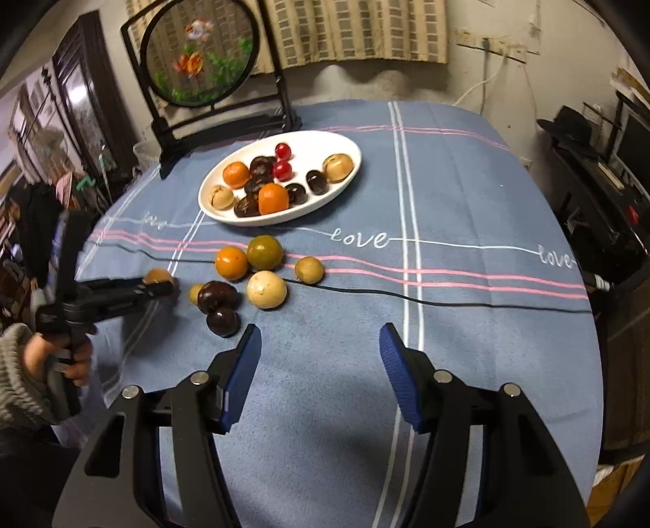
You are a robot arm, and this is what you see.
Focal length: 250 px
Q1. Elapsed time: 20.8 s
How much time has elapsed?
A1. 20.8 s

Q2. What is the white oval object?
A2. A plate holding fruit

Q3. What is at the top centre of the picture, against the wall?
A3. It is a beige patterned curtain.

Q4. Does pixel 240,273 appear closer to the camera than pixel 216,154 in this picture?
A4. yes

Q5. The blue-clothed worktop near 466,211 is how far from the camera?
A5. 10.4 inches

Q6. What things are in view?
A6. A cloth-covered table with a white plate, assorted fruits, a round framed fish decoration, black gripper jaws, a hand holding a black device, a curtain and a mirror.

